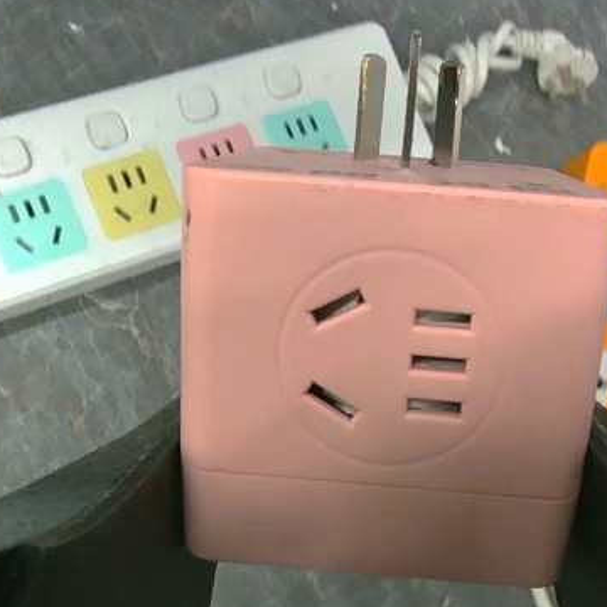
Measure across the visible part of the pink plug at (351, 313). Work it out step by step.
True size ~ 5.7 cm
Opposite edges: (183, 299), (603, 336)
Size in pixels = sqrt((603 - 183)**2 + (336 - 299)**2) = 422 px
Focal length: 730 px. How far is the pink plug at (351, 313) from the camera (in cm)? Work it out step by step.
Distance = focal length * true size / size in pixels = 730 * 5.7 / 422 = 9.9 cm
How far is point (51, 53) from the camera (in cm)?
34.7
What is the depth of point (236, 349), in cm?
9.9
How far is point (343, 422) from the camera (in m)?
0.102
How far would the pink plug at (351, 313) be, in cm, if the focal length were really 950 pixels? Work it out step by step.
Distance = focal length * true size / size in pixels = 950 * 5.7 / 422 = 12.8 cm
